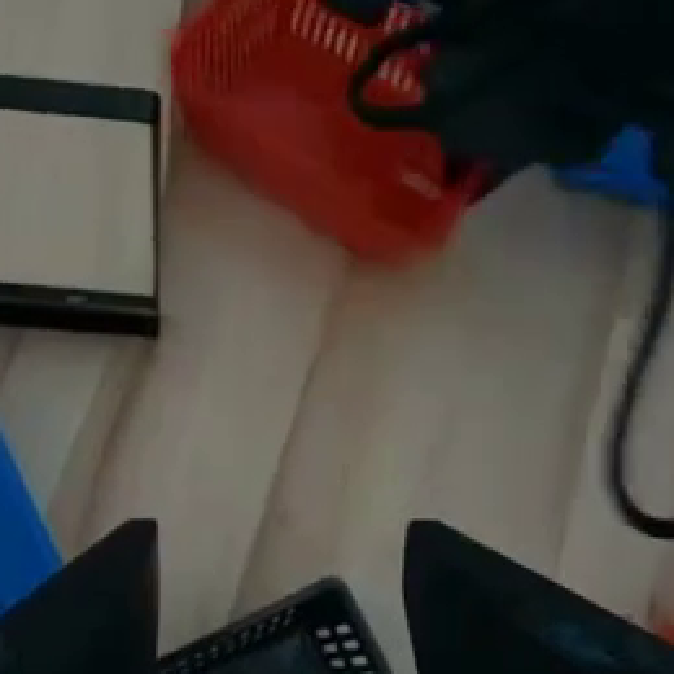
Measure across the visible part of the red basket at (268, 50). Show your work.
Real size: about 15.0 cm
Opposite edges: (210, 1), (467, 202)
Apparent size = sqrt((467 - 210)^2 + (202 - 1)^2) = 326 px
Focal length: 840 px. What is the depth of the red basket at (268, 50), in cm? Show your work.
Depth = focal length * real size / apparent size = 840 * 15.0 / 326 = 38.7 cm
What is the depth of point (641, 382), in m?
0.408
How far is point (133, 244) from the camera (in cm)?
35.8
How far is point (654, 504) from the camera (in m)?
0.394
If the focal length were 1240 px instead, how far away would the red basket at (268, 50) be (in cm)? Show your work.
Depth = focal length * real size / apparent size = 1240 * 15.0 / 326 = 57.1 cm
